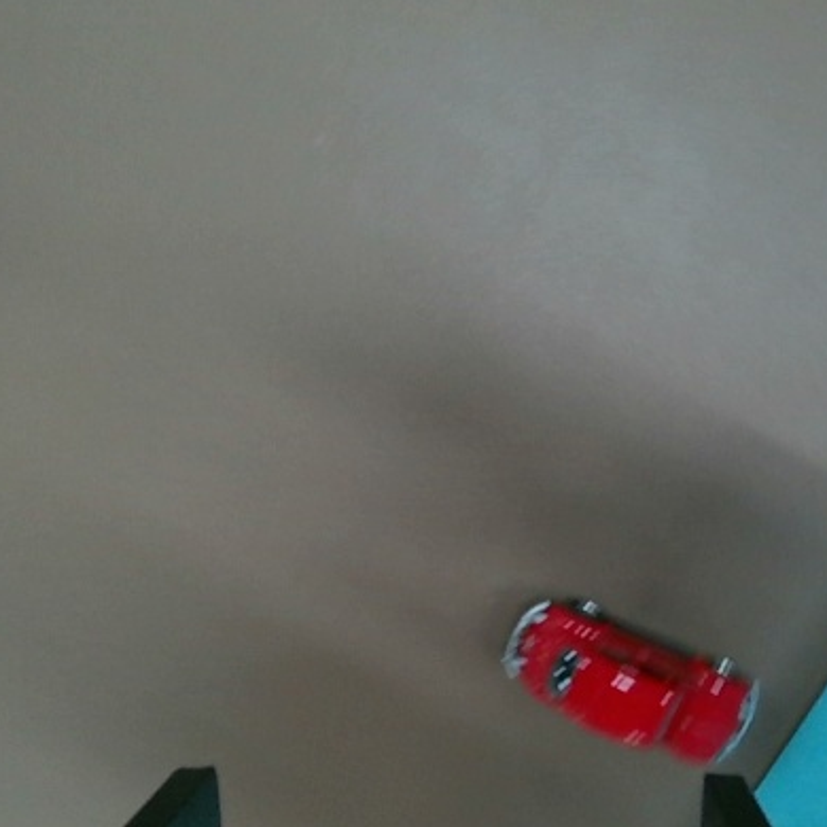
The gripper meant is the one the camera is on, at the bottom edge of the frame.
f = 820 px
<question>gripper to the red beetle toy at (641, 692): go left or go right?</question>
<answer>right</answer>
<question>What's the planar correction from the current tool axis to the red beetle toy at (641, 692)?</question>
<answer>right 2.5 inches, then down 1.8 inches</answer>
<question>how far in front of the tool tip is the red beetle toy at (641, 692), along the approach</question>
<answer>about 7.2 inches</answer>
